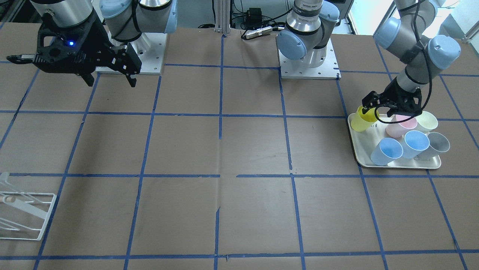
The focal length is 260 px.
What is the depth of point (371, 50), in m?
1.177
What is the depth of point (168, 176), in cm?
84.3
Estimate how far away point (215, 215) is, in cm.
79.0
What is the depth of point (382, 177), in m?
0.873
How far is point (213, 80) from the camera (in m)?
1.045
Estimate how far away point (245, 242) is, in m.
0.761
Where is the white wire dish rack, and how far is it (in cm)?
(15, 202), 63.9 cm
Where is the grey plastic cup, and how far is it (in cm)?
(438, 143), 89.4 cm
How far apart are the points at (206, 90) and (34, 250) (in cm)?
72.6
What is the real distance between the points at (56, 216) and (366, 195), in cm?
95.1
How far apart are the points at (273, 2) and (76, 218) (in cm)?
231.9
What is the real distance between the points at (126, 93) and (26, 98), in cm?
36.0
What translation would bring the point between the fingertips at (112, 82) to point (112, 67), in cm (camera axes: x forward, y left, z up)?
-6.7, -3.2, 1.6
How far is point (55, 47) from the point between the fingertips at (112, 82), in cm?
17.5
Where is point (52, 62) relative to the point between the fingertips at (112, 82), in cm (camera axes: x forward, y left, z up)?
-18.1, -0.1, -0.8
